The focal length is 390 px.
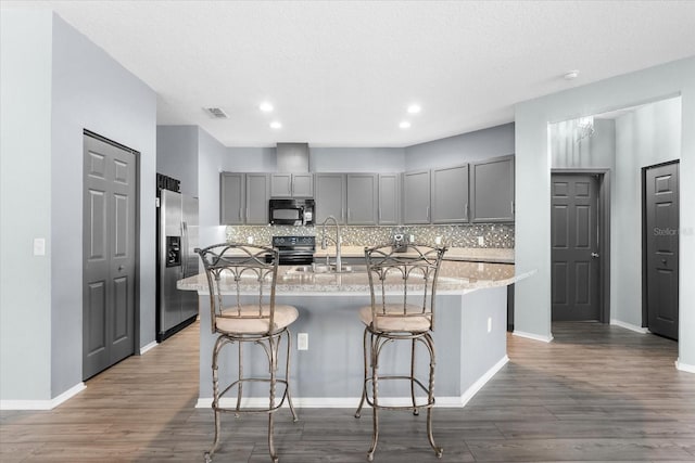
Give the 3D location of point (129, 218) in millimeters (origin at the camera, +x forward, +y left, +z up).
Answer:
(3543, 1990, 119)

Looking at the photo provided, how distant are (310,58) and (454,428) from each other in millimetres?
2963

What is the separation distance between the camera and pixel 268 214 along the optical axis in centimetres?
605

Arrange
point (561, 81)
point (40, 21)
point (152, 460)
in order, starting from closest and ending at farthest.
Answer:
1. point (152, 460)
2. point (40, 21)
3. point (561, 81)

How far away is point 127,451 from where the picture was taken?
2078mm

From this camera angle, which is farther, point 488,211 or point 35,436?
point 488,211

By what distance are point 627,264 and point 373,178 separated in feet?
11.8

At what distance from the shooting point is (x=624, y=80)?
367cm

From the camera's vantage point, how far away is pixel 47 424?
93.4 inches

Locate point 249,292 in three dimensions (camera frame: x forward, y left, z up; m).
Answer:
(2.41, 0.61, -0.38)

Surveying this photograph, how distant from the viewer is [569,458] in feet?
6.63

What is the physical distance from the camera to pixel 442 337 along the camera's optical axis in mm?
2645

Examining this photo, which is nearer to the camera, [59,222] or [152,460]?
[152,460]

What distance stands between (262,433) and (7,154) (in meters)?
2.47

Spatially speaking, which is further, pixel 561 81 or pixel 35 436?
pixel 561 81

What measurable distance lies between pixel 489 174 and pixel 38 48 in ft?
15.4

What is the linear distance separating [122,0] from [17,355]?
2422 mm

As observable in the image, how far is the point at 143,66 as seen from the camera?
3430 millimetres

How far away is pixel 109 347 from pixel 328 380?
201 centimetres

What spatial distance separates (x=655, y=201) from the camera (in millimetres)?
4480

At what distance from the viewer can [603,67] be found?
3506 mm

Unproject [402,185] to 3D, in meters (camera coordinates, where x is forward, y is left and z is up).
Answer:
(6.14, -0.87, 0.72)

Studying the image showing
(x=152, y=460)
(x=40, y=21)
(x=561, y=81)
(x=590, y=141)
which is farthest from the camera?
(x=590, y=141)
